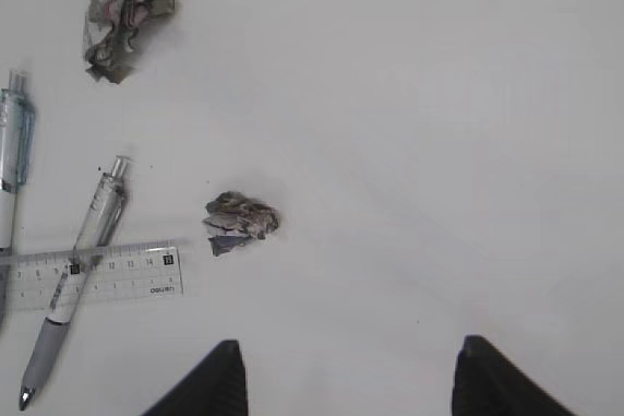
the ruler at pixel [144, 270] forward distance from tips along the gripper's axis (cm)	16
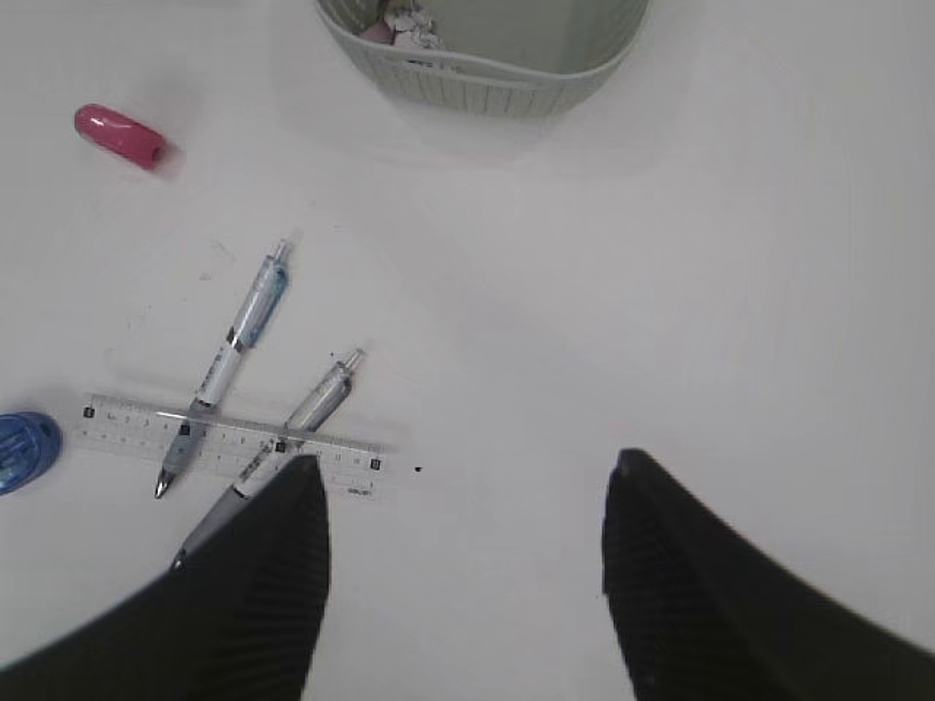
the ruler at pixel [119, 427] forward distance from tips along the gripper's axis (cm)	22
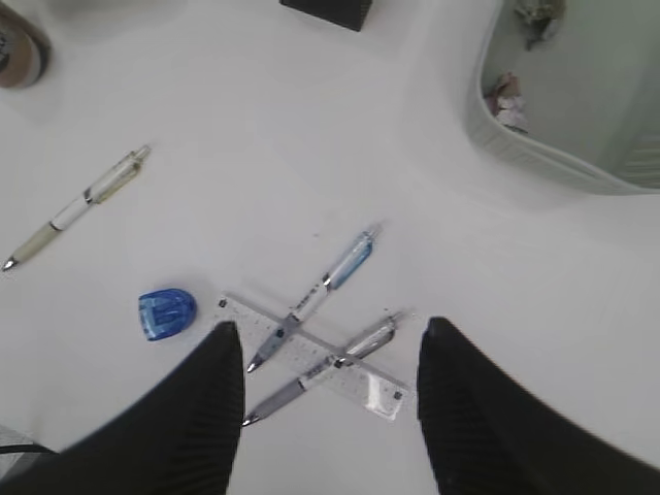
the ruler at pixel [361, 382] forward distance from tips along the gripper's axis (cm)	20
